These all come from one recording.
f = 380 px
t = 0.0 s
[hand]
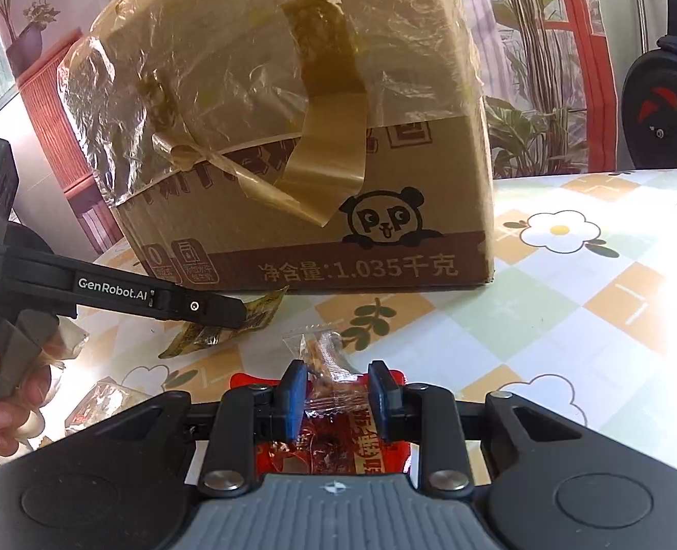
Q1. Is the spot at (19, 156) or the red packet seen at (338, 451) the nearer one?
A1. the red packet seen at (338, 451)

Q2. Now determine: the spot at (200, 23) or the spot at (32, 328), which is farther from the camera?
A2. the spot at (200, 23)

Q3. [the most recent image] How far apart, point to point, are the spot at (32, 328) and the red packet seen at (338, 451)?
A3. about 134 millimeters

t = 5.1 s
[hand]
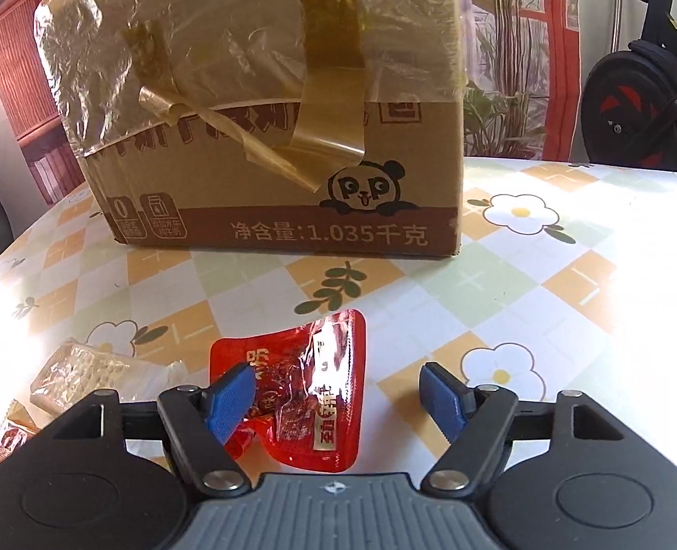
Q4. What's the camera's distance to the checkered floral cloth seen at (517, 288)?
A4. about 198 millimeters

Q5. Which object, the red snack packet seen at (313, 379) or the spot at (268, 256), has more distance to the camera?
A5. the spot at (268, 256)

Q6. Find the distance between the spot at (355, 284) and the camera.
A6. about 223 millimeters

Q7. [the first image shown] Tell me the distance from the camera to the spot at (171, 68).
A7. about 181 millimeters

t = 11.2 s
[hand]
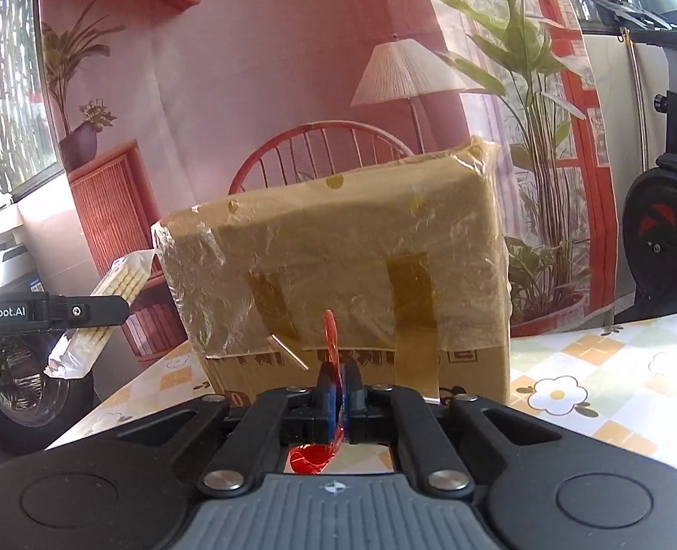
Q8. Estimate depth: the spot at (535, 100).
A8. about 693 millimeters

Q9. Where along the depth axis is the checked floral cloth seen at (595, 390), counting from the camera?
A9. about 278 millimeters

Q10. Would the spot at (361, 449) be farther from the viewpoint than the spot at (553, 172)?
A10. no

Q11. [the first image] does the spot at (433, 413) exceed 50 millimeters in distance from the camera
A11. yes

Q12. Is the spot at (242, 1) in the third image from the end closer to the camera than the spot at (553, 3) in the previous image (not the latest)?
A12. yes

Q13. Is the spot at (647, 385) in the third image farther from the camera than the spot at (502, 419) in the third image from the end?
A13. yes

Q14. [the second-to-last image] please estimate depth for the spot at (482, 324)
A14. about 183 millimeters

